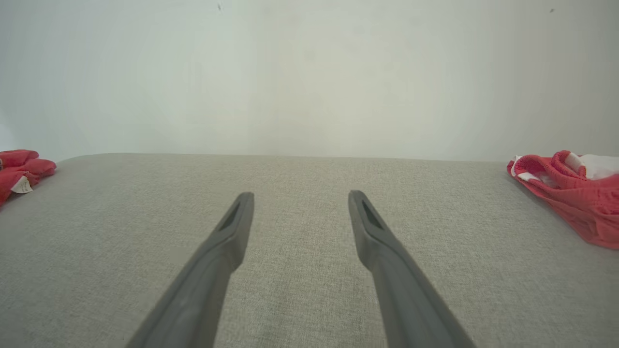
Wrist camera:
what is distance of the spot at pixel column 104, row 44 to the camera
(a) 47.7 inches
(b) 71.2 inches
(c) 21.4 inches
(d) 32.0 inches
(c) 21.4 inches
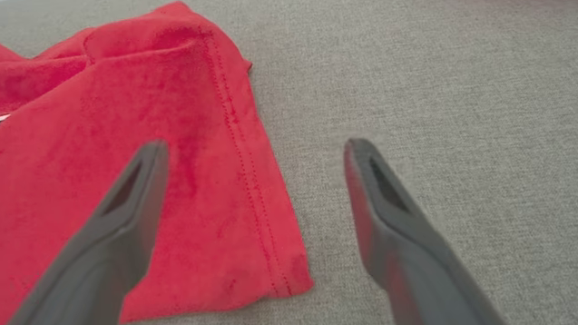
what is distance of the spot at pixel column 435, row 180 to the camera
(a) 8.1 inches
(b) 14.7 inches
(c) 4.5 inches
(a) 8.1 inches
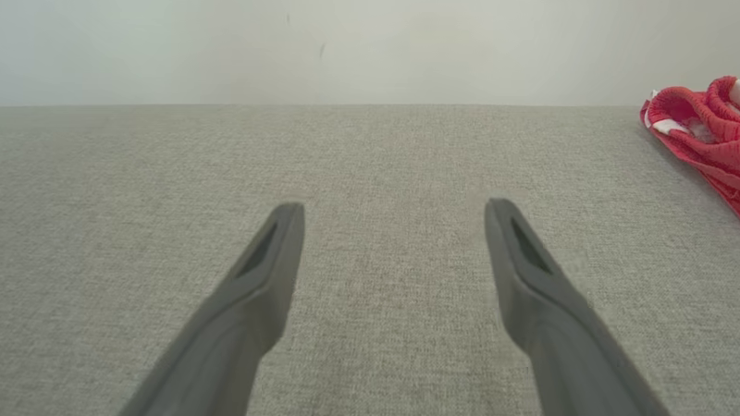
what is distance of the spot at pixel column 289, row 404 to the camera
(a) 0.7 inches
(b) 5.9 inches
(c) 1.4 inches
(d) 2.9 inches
(b) 5.9 inches
